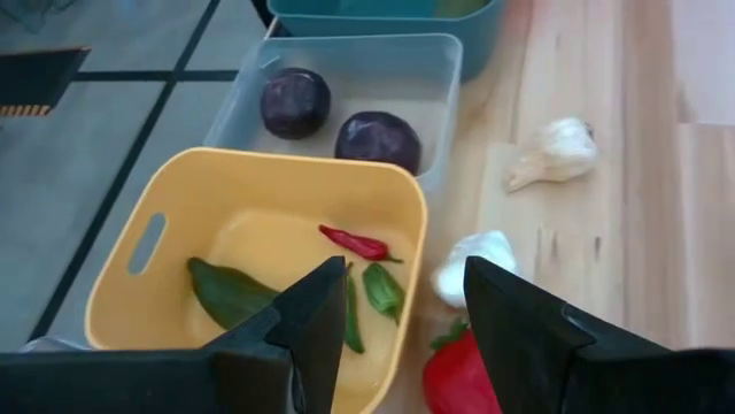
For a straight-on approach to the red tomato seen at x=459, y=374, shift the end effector 1.3in to the right and 3.3in down.
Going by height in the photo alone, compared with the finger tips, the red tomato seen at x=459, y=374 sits lower.
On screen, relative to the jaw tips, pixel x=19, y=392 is lower.
